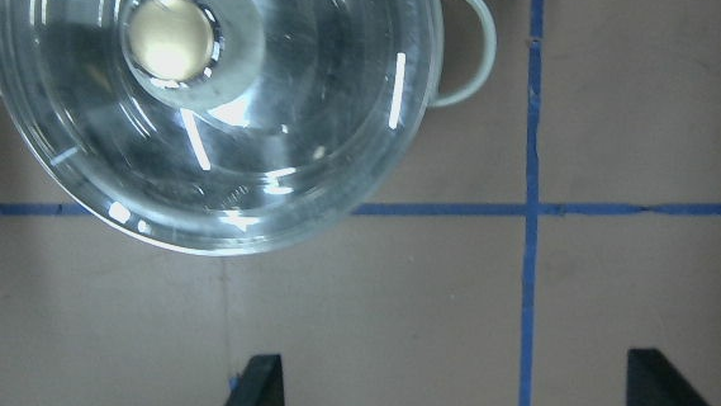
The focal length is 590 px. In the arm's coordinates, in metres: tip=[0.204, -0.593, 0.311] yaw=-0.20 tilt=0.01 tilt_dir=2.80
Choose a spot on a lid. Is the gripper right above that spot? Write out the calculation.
Lid: at (218, 70)
Spot straight below the gripper: (426, 183)
Offset right in the picture ≈ -0.099 m
Offset up in the picture ≈ 0.085 m
Picture right, in the arm's axes = (cos(yaw), sin(yaw)) = (cos(-0.20), sin(-0.20)) = (0.980, -0.199)
Picture up, in the arm's axes = (-sin(yaw), cos(yaw)) = (0.199, 0.980)
Move = offset right × picture right + offset up × picture up = -0.099 × (0.980, -0.199) + 0.085 × (0.199, 0.980) = (-0.080, 0.103) m
Target = tip + move = (0.204, -0.593) + (-0.080, 0.103) = (0.124, -0.490) m
Distance to move = √((-0.080)² + 0.103²) = 0.130 m
Lined up (within 0.02 m)? 0.130 ≥ 0.02, so no
